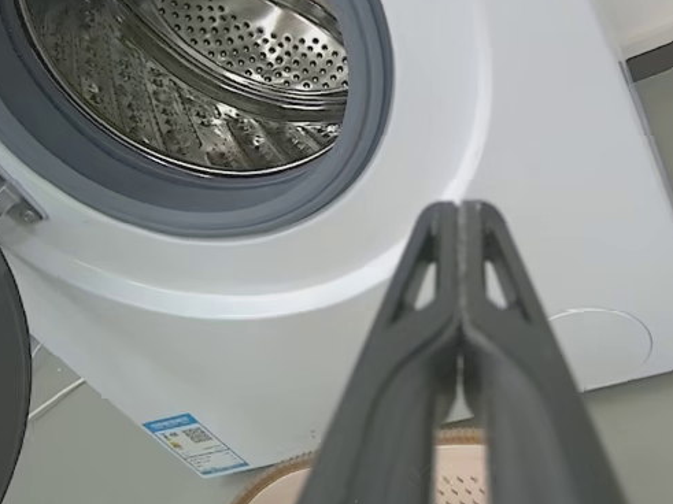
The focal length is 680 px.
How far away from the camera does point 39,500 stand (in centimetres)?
110.3

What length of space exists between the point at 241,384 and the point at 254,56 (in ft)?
1.421

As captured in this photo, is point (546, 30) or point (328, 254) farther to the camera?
point (328, 254)

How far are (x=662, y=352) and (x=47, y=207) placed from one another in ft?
1.852

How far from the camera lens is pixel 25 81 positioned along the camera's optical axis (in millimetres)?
592

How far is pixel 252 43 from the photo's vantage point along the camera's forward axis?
2.936 ft

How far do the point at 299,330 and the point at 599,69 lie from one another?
1.198ft

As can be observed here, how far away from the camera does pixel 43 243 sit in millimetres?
663

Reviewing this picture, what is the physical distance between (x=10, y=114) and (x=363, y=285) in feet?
1.039

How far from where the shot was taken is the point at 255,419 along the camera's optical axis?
766mm

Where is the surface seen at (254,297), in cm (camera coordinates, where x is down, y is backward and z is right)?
(4.1, -65.4, -7.5)

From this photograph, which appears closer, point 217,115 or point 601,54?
point 601,54

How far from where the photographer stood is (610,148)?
1.504ft

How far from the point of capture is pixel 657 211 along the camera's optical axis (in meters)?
0.487

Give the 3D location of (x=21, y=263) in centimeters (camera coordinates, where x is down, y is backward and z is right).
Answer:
(0.8, -66.8, -28.4)

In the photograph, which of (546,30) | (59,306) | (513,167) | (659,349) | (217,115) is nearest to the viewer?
(546,30)

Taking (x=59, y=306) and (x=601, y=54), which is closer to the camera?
(x=601, y=54)

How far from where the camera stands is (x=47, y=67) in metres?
0.614

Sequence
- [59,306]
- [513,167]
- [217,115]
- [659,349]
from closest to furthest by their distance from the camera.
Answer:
[513,167] → [659,349] → [59,306] → [217,115]

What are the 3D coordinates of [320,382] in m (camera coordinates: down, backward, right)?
(0.129, -0.702, -0.016)

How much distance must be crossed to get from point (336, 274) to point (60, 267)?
25.6 centimetres

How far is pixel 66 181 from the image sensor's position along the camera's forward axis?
614mm

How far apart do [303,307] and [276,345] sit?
0.063 metres
